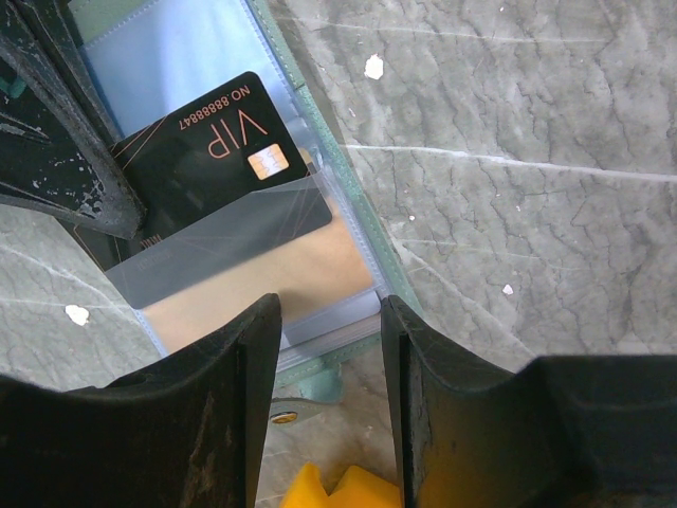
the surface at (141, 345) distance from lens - 0.18 m
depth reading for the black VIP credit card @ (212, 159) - 0.13 m
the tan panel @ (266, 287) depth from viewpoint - 0.15 m
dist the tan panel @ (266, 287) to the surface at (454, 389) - 0.10 m
